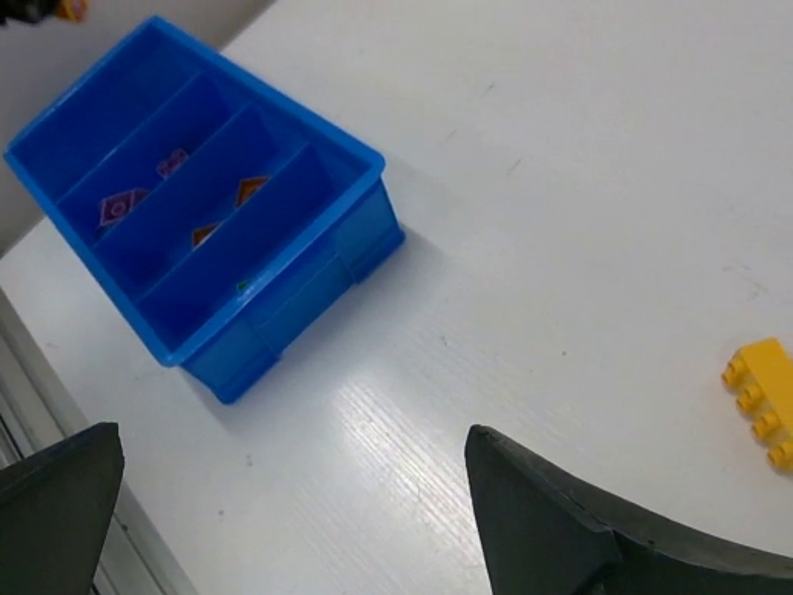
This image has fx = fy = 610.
Reading the photo right to left like a line of Arabic text, do you come to the blue tray seen at x=214, y=286 after or before the photo's centre?
(A) after (B) before
(A)
If the image were mistakenly rotated a full 360 degrees, which side of centre would the yellow lego seen at x=756, y=374 land on, right or left?
(A) left (B) right
(B)
Seen through the back of a slide of this image, which side holds the blue tray seen at x=214, y=286, left or right?
(A) right (B) left
(A)
